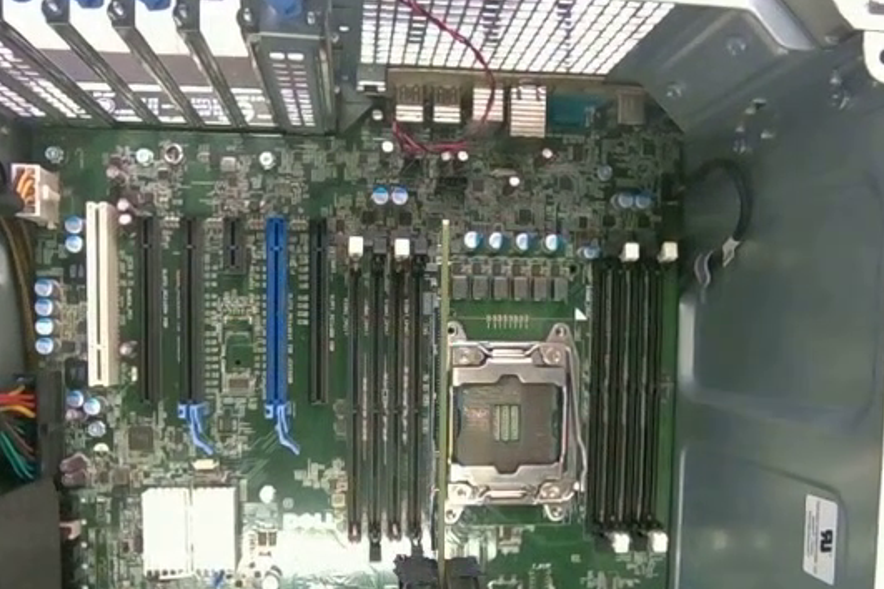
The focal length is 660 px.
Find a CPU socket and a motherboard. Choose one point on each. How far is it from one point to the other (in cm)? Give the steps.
CPU socket: at (518, 455), depth: about 33.8 cm
Motherboard: at (343, 355), depth: about 33.0 cm
Difference in the image plane: about 10.3 cm
Depth difference = 33.8 - 33.0 = 0.8 cm
Total distance = sqrt(difference in the image plane^2 + depth difference^2) = sqrt(10.3^2 + 0.8^2) = 10.3 cm
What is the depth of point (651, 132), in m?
0.34
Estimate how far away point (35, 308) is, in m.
0.31
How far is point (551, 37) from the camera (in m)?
0.26
